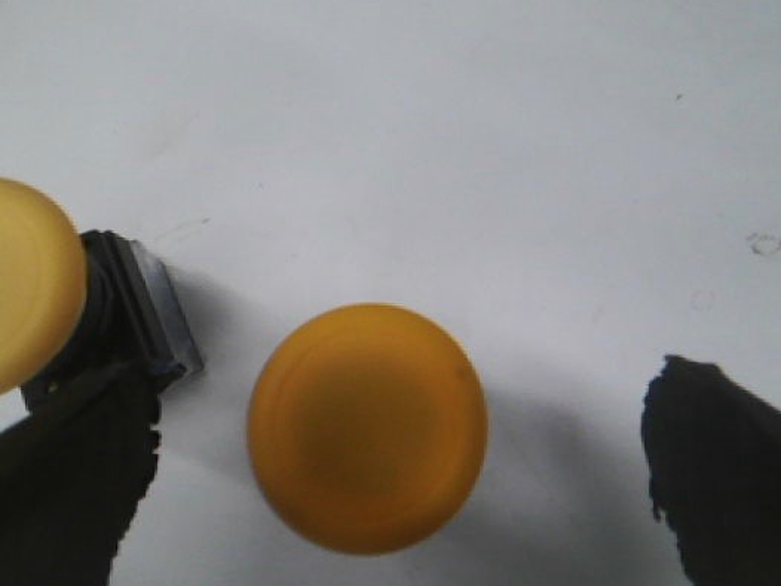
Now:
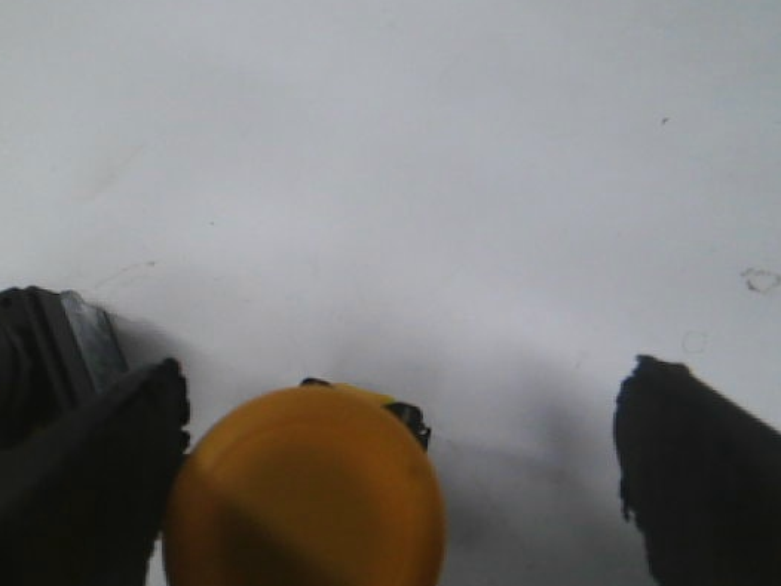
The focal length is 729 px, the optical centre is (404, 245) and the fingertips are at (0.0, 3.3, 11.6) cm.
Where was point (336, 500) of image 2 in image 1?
[394, 396]
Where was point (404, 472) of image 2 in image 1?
[453, 374]
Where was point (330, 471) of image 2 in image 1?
[388, 371]
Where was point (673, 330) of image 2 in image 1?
[681, 290]
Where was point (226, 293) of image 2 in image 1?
[272, 248]
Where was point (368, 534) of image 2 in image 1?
[423, 426]
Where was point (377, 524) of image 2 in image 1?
[430, 417]
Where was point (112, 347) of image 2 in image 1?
[170, 295]
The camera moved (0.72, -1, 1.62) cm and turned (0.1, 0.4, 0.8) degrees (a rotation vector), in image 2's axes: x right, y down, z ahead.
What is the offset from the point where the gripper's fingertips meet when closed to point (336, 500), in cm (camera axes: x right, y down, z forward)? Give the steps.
Same point in image 1: (394, 396)
Lens distortion: small
With the camera's turn undone = (394, 396) rotated by (-0.1, -0.4, -0.8) degrees = (391, 398)
Shift in y = 398 - 500 = -102 px
Pixels from centre = 398 - 245 = 153 px
Depth = (focal length × move down - pixels from centre × move ahead) / shift = (729 × (-1) - 153 × 1.62) / (-102) = (-729 - 247.86) / (-102) = -976.86 / (-102) = 9.6 cm
Right of the camera = (x - centre x) × depth / focal length = (336 - 404) × 9.6 / 729 = -0.9 cm
Down from the camera = (y - centre y) × depth / focal length = (500 - 245) × 9.6 / 729 = 3.4 cm
Offset = (right, down, depth) - fingertips = (-0.9, 3.4, 9.6) - (0.0, 3.3, 11.6) = (-0.9, 0.1, -2.0) cm
Between the fingers? yes
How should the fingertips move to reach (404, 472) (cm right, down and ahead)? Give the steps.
Same point in image 1: (453, 374)
Lens distortion: small
With the camera's turn undone = (453, 374) rotated by (-0.1, -0.4, -0.8) degrees = (450, 375)
Shift in y = 375 - 472 = -97 px
Pixels from centre = 375 - 245 = 130 px
Depth = (focal length × move down - pixels from centre × move ahead) / shift = (729 × (-1) - 130 × 1.62) / (-97) = (-729 - 210.6) / (-97) = -939.6 / (-97) = 9.7 cm
Right of the camera = (x - centre x) × depth / focal length = (404 - 404) × 9.7 / 729 = 0.0 cm
Down from the camera = (y - centre y) × depth / focal length = (472 - 245) × 9.7 / 729 = 3.0 cm
Offset = (right, down, depth) - fingertips = (0.0, 3.0, 9.7) - (0.0, 3.3, 11.6) = (0.0, -0.3, -1.9) cm
Between the fingers? yes
